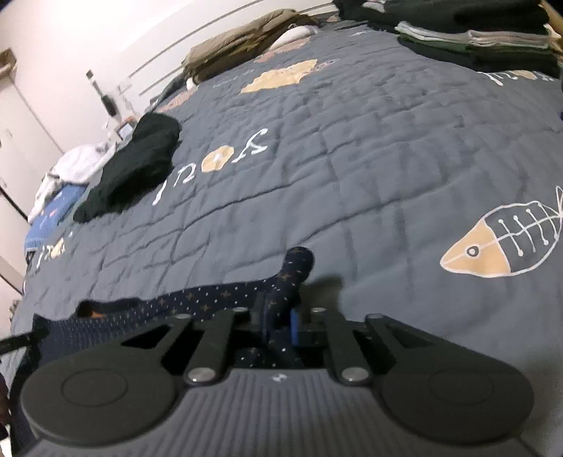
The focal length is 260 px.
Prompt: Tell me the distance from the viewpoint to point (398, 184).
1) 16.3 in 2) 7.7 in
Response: 2

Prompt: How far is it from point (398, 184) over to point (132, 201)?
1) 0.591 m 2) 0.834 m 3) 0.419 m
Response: 3

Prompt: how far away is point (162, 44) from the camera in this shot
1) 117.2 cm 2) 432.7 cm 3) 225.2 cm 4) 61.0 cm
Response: 1

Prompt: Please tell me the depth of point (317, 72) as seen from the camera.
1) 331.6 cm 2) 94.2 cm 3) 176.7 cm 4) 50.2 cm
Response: 4

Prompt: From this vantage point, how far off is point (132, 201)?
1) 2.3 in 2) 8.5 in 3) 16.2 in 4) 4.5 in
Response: 3

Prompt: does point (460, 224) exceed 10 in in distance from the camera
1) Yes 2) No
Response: 2

